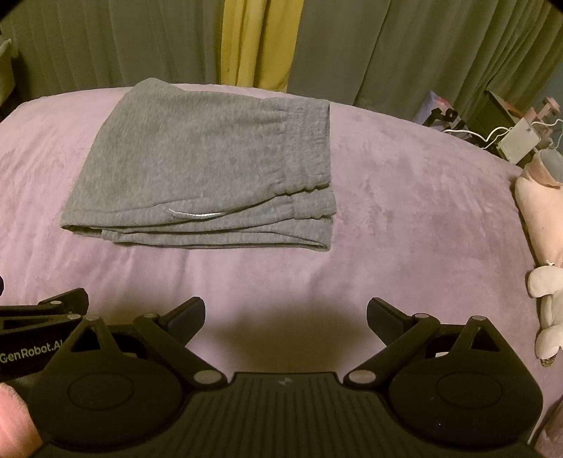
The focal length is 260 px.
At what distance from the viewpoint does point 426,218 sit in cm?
37.5

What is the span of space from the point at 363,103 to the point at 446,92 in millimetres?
434

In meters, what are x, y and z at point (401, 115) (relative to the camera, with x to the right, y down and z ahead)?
(0.557, -0.608, 1.117)

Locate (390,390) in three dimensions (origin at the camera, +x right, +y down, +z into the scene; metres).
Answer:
(0.023, 0.035, 0.050)

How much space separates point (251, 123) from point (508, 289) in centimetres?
49.0

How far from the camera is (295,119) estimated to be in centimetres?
27.3

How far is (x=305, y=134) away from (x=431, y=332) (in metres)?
0.239

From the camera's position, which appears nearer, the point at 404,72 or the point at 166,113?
the point at 166,113

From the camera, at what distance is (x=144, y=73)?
0.937 metres

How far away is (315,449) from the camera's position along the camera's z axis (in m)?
0.036

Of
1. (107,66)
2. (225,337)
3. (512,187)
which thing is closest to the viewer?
(225,337)

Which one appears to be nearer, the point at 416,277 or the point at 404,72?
the point at 416,277

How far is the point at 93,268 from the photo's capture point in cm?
25.4

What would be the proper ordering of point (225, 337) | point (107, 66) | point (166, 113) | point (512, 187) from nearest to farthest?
point (225, 337) → point (166, 113) → point (512, 187) → point (107, 66)

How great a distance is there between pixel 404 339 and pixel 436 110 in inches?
41.82

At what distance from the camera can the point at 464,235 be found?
373 millimetres

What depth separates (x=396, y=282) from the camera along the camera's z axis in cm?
31.7

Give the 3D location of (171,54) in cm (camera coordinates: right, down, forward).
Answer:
(-52.6, -81.7, 87.4)

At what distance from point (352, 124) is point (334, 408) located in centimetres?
49.5

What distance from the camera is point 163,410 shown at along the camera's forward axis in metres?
0.042

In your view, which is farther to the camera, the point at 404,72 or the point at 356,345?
the point at 404,72

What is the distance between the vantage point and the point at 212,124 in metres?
0.281

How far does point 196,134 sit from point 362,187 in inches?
9.71
